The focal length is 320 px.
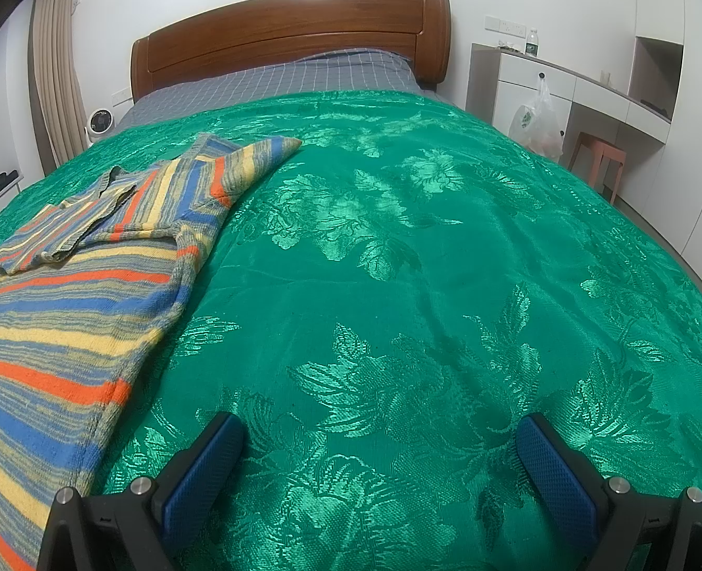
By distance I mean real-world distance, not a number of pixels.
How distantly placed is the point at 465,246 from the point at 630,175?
223.1cm

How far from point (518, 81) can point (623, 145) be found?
3.516 ft

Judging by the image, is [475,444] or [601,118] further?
[601,118]

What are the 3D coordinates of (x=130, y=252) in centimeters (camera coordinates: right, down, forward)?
(-14.6, -2.6, 17.7)

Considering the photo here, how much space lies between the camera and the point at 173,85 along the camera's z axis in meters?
1.305

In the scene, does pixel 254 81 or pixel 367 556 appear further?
pixel 254 81

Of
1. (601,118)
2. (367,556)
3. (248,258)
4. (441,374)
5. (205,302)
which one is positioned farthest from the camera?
(601,118)

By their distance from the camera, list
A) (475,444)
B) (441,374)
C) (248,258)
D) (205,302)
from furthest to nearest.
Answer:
(248,258) → (205,302) → (441,374) → (475,444)

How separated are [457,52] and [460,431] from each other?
6.307 ft

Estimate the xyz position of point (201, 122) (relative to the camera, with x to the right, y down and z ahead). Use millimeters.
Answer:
(-341, -377, 612)

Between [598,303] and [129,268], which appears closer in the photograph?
[598,303]

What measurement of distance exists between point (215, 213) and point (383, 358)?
0.158 m

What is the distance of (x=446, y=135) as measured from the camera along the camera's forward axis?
1.058 ft

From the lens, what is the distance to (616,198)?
1594mm

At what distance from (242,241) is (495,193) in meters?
0.171

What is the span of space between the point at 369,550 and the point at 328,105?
64.8cm

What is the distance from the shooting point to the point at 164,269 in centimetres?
16.3

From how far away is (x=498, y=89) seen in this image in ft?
3.682

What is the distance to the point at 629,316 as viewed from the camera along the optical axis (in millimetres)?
116

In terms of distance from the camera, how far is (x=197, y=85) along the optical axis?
1.207m

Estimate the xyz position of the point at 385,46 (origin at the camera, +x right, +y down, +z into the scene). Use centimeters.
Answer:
(13.8, -118.3, 126.6)

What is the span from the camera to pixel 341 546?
68mm

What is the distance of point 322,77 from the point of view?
1.099m
